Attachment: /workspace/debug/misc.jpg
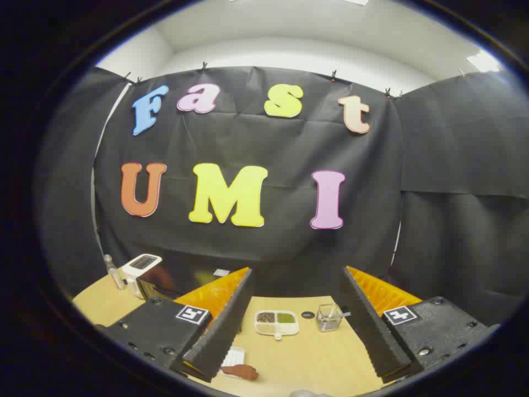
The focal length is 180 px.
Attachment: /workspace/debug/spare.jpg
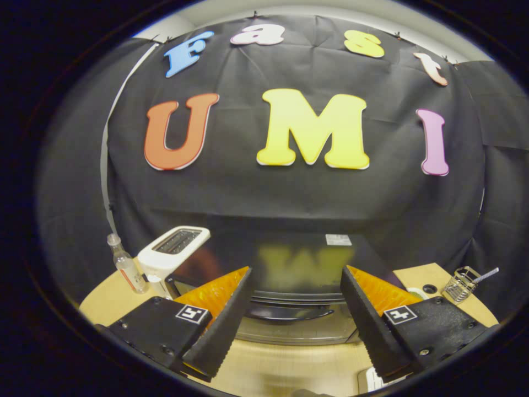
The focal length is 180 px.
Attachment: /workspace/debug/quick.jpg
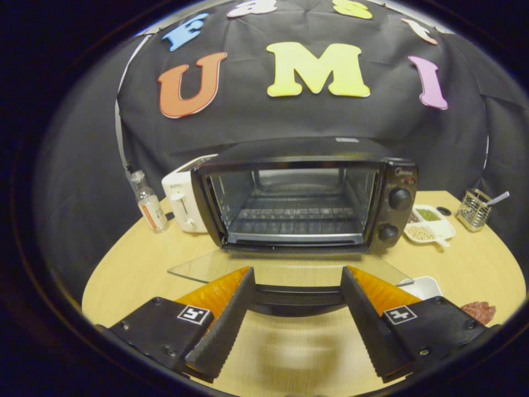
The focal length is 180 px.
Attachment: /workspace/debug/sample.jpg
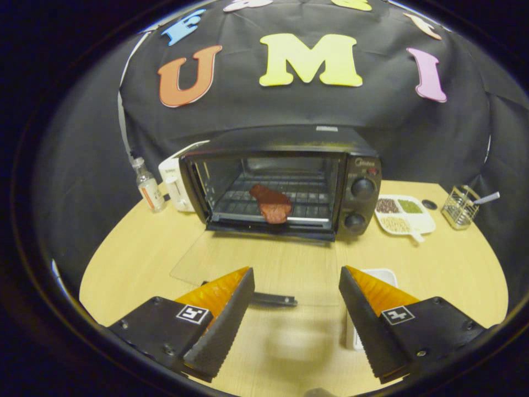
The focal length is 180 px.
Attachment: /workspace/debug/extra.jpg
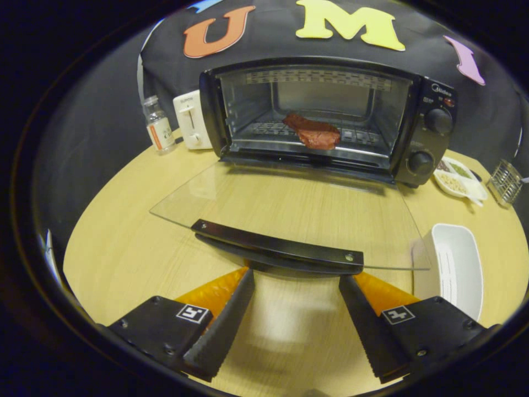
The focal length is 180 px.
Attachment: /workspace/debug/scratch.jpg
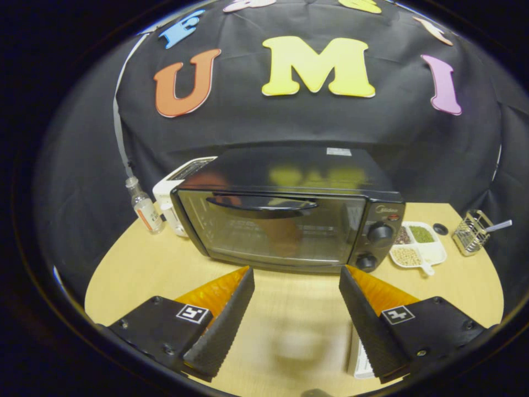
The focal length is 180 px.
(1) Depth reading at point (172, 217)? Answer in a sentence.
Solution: I'd say 15.5 inches.
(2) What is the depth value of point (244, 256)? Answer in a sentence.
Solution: That's 12.0 inches.
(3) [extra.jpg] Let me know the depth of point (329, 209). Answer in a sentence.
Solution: The depth is 8.2 inches.
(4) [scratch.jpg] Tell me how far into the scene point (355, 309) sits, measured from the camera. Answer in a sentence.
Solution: I'd say 3.3 inches.
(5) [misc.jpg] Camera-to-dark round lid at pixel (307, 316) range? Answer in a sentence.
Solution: The camera is 21.3 inches from the dark round lid at pixel (307, 316).
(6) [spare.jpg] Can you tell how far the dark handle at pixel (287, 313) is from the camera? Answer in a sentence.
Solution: The dark handle at pixel (287, 313) sits about 5.9 inches away.
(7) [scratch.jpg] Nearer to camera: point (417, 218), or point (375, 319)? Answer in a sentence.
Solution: The nearer one is point (375, 319).
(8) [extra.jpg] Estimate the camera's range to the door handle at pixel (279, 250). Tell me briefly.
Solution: Looks like 4.8 inches.
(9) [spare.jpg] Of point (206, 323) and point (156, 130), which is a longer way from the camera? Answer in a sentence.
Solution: Point (156, 130) is more distant.
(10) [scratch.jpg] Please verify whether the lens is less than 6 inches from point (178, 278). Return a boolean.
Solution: false
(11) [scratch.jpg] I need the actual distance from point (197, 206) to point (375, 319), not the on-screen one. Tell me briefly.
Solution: Estimated: 10.4 inches.
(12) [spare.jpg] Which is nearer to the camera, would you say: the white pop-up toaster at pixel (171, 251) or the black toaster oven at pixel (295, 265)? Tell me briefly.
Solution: The black toaster oven.
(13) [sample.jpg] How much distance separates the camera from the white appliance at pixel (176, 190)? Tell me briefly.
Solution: Somewhere near 16.8 inches.
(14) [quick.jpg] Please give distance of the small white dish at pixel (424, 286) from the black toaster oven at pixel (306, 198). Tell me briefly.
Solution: Roughly 13.2 inches in a straight line.
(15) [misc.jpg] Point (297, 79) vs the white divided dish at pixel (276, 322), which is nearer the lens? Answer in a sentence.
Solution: The nearer one is the white divided dish at pixel (276, 322).
